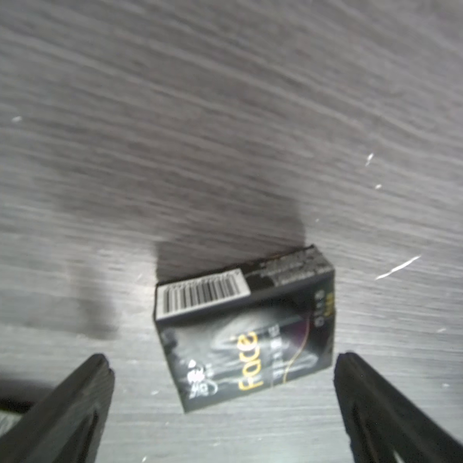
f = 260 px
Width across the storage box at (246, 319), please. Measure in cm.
6.0
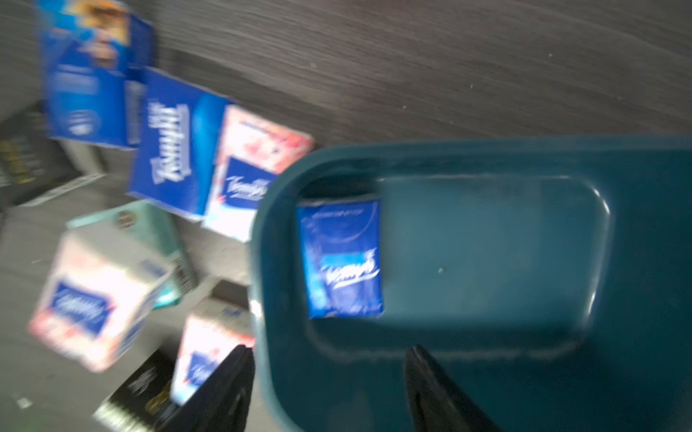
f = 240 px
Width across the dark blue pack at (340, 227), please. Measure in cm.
4.7
